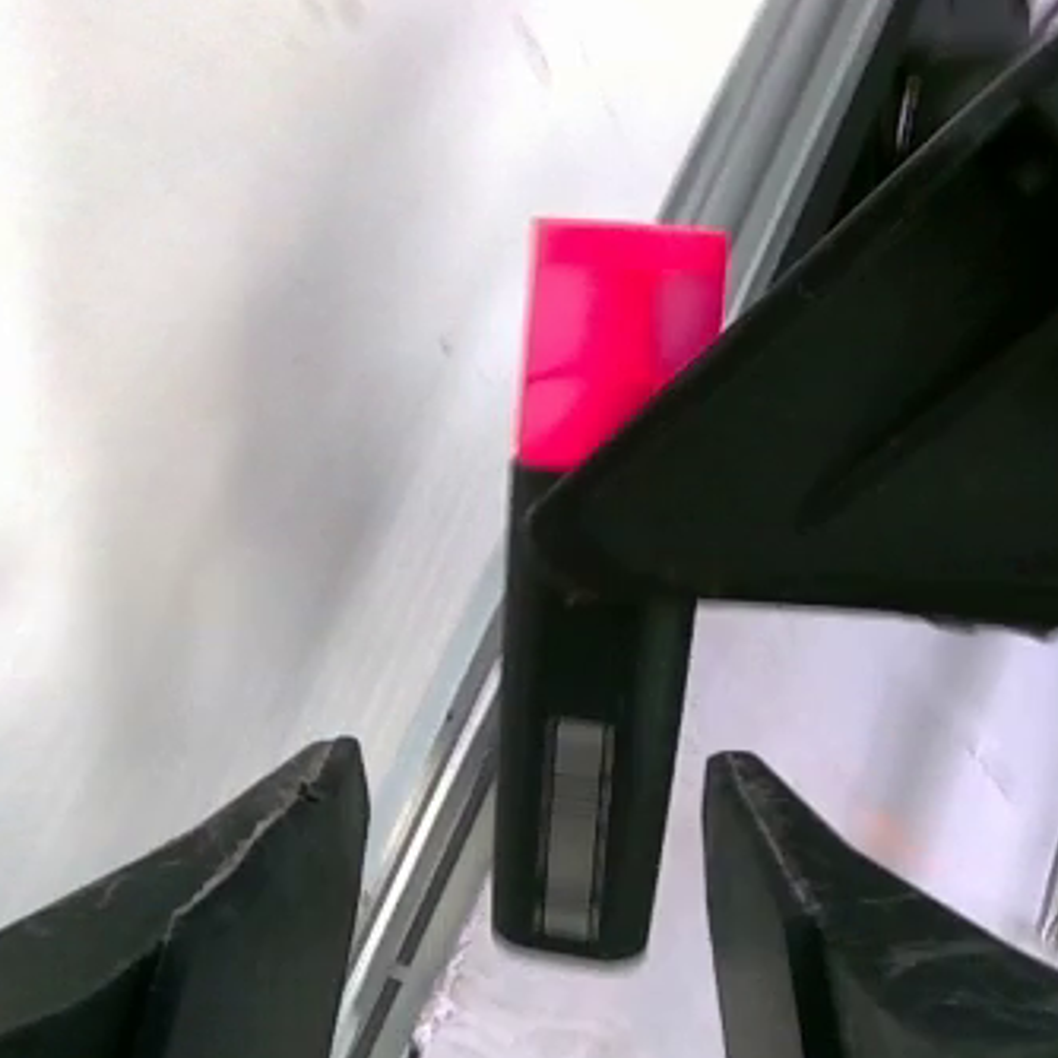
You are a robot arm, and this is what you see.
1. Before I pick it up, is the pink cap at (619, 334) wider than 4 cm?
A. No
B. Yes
A
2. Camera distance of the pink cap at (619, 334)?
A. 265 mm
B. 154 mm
B
